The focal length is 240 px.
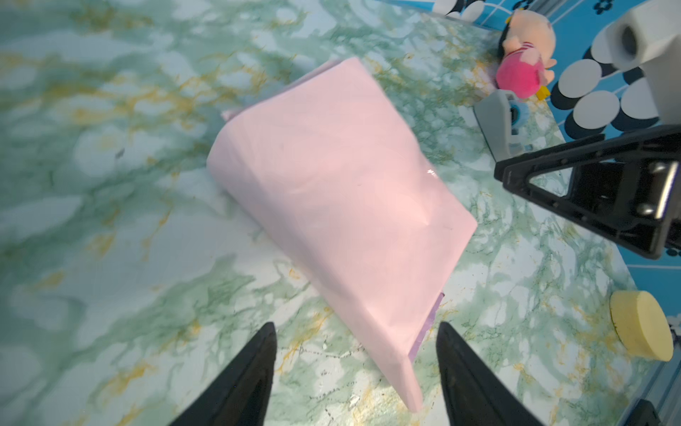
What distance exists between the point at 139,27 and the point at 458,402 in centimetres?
37.4

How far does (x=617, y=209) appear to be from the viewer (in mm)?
138

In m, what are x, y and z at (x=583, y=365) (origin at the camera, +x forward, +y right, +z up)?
(0.352, 0.337, -0.233)

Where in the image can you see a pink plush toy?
(524,63)

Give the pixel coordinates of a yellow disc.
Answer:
[641,329]

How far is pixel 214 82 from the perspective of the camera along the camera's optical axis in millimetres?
255

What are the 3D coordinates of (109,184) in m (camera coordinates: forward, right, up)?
(0.194, -0.201, 0.010)

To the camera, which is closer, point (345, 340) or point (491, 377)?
point (491, 377)

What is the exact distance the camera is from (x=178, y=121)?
0.751 feet

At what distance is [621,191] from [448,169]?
229mm

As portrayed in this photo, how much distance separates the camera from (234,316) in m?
0.20

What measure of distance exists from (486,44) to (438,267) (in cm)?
55.1

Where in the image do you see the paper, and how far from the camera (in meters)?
(332, 185), 0.186 meters

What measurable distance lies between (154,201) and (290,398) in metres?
0.20

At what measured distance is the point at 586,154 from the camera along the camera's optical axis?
14.1 cm

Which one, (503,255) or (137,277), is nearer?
(137,277)

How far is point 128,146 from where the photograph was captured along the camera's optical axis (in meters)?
0.21

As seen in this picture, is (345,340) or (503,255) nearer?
(345,340)

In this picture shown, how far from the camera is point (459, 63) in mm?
464

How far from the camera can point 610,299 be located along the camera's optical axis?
0.43 m

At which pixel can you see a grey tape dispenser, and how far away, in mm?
(497, 125), 403 mm
